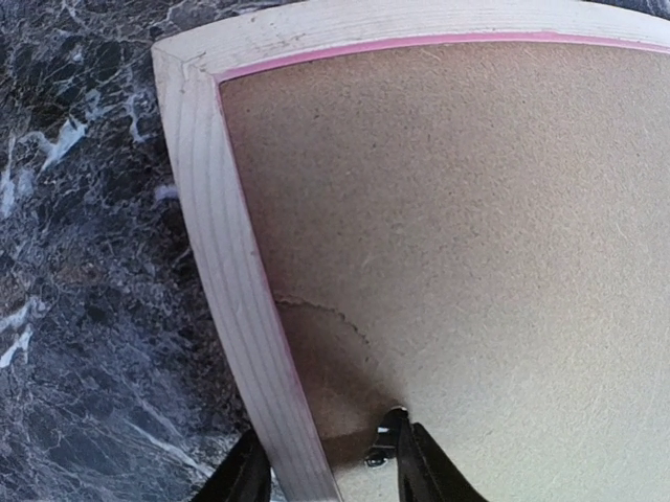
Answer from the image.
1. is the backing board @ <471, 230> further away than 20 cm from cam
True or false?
false
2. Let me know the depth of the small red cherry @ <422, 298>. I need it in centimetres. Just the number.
not in frame
